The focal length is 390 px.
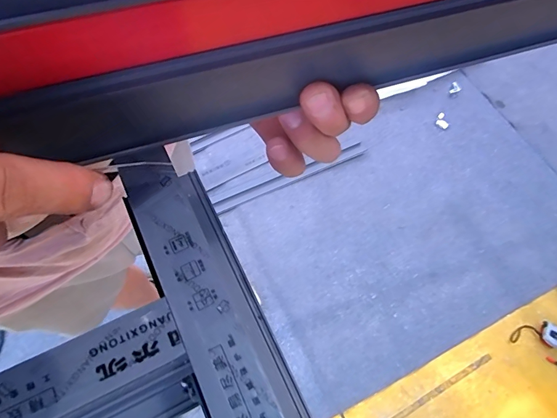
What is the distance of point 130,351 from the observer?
0.541 feet

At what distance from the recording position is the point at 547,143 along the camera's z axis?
5.170ft

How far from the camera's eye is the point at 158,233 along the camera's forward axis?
0.615 feet

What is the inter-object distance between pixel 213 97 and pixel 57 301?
53.9 centimetres

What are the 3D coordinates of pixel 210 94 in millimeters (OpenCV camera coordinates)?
(-32, -54, 187)

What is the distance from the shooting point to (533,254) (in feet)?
4.340

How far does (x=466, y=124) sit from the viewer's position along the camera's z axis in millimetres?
1599

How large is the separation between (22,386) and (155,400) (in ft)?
0.364

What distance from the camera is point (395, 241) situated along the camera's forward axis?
132.4cm

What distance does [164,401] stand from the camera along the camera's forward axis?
25.3cm

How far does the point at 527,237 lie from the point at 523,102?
716mm

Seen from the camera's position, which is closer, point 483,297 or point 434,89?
point 483,297

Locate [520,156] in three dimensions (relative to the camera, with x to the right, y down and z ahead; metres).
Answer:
(0.960, -0.209, 1.541)

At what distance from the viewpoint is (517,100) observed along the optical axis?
173.4 centimetres

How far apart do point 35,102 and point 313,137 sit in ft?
0.491

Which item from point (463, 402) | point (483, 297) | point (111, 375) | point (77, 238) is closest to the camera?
point (111, 375)

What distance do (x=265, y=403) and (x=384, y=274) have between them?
1199 mm

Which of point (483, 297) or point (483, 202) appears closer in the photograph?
point (483, 297)

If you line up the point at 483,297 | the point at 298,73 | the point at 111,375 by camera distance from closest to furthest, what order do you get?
1. the point at 111,375
2. the point at 298,73
3. the point at 483,297

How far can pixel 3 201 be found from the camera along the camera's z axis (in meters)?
0.120

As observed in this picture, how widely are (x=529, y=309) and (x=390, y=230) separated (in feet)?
1.649

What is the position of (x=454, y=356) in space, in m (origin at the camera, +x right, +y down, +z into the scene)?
(0.531, 0.445, 1.177)

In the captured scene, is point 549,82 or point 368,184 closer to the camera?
point 368,184
